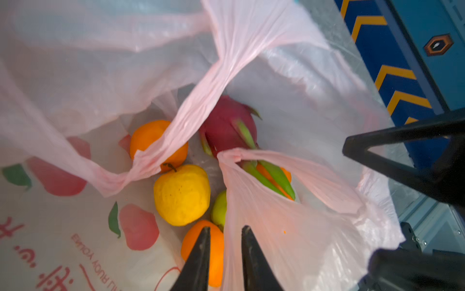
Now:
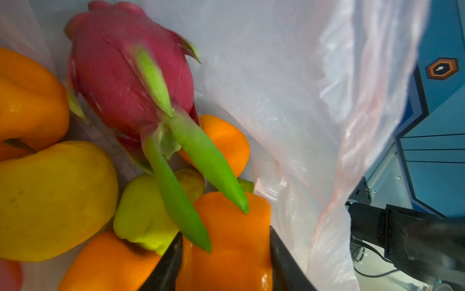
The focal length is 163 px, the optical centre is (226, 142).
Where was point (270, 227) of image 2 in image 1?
moved
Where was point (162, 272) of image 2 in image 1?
on the gripper
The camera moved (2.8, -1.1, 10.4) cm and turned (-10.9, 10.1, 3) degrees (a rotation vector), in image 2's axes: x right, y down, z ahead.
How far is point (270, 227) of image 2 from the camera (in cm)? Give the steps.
Same point in image 1: it moved, so can't triangulate
Depth by eye ~ 9.1 cm
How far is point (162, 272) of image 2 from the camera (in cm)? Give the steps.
Same point in image 1: it moves with the camera, so can't triangulate
Depth by eye ~ 6.5 cm
